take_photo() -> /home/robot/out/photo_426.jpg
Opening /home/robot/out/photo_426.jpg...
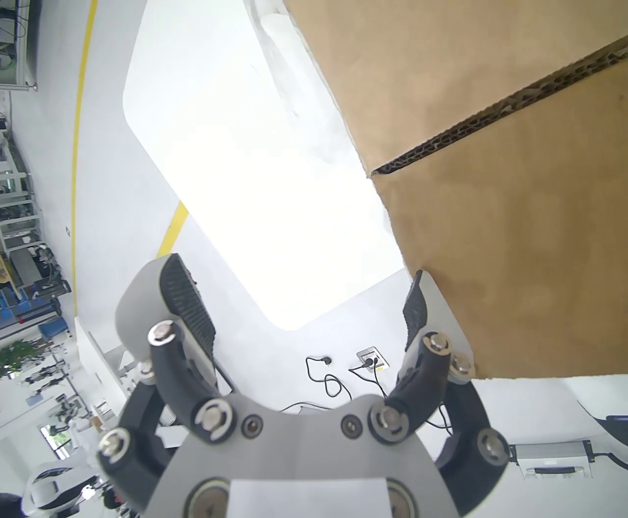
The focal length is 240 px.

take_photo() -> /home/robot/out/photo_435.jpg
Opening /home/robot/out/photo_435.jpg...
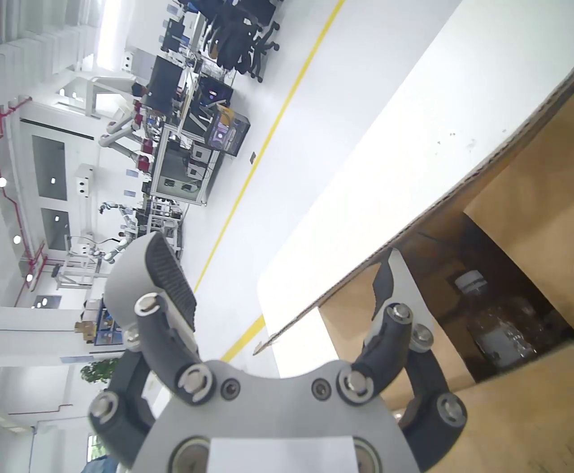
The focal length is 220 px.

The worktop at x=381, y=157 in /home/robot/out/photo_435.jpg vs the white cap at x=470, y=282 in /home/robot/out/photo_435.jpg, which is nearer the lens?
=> the white cap
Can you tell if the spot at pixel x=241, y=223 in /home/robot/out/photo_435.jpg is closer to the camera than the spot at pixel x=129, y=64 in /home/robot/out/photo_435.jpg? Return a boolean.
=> true
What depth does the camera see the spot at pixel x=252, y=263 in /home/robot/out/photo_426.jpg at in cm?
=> about 41.6 centimetres
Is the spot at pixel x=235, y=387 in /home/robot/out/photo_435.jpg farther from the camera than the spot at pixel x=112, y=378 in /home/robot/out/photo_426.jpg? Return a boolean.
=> false
